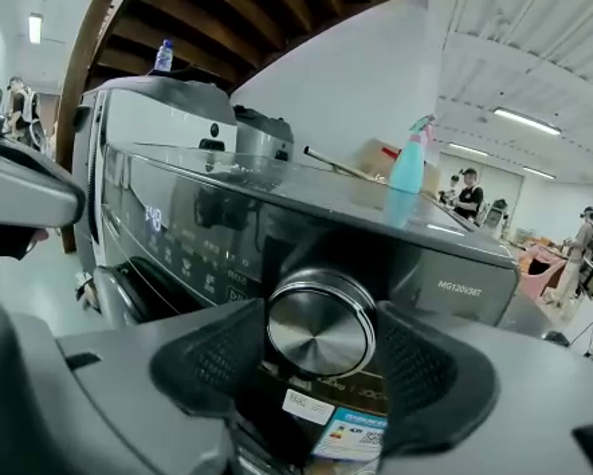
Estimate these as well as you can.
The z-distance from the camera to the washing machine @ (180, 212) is 15 centimetres.
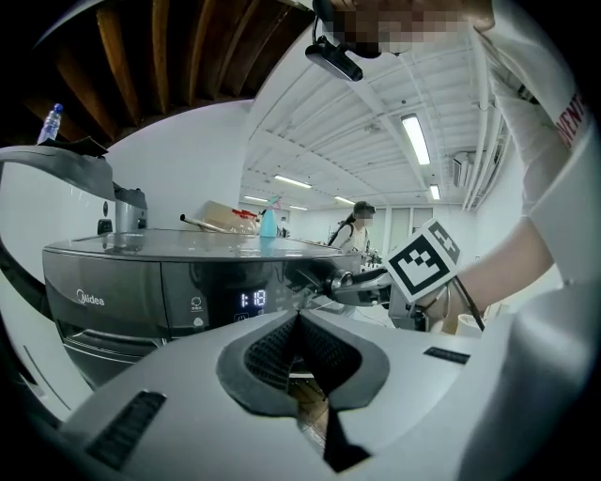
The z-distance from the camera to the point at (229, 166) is 146 centimetres.
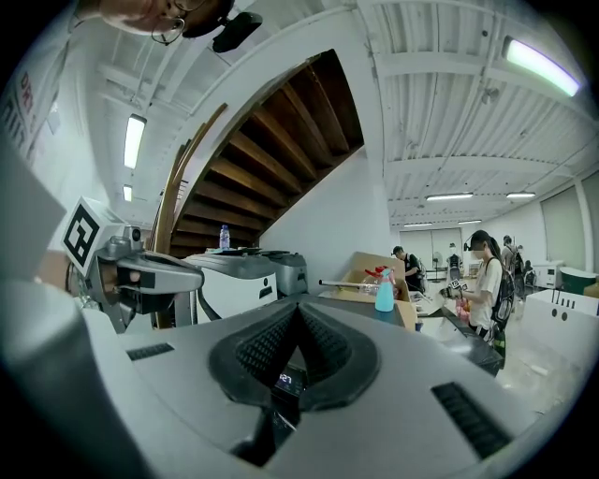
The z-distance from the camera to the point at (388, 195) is 333 centimetres.
